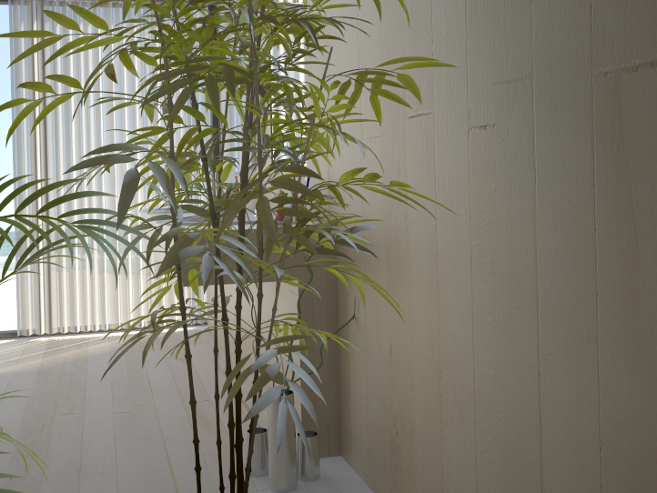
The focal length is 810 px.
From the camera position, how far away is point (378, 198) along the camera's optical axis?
7.50 ft

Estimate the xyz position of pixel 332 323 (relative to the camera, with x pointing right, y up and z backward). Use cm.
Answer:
(1, -26, -273)

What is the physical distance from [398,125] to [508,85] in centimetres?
59

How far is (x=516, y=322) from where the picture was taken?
1565 mm

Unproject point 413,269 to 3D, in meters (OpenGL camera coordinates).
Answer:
(0.21, -0.06, -2.06)

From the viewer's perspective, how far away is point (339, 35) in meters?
2.56

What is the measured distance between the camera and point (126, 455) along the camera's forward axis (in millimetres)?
2809

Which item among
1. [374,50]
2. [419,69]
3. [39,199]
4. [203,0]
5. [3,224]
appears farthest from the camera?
[3,224]

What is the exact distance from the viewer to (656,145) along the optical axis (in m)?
1.15

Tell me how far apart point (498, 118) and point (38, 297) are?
3.88m

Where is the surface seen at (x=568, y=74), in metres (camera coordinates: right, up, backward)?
(0.40, 0.29, -1.34)

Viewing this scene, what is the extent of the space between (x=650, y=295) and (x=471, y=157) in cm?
60

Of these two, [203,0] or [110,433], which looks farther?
[110,433]

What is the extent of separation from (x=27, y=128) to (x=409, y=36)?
3.43 m

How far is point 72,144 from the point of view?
189 inches

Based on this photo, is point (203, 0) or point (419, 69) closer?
point (203, 0)

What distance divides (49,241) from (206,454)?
168 cm

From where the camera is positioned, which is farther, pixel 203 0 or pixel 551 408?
pixel 551 408

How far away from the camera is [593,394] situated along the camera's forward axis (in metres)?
1.34

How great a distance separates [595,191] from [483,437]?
0.66 m

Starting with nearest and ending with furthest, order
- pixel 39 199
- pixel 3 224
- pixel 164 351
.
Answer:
pixel 164 351
pixel 39 199
pixel 3 224

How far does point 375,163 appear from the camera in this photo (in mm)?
2293

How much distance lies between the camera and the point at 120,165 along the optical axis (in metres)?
4.90
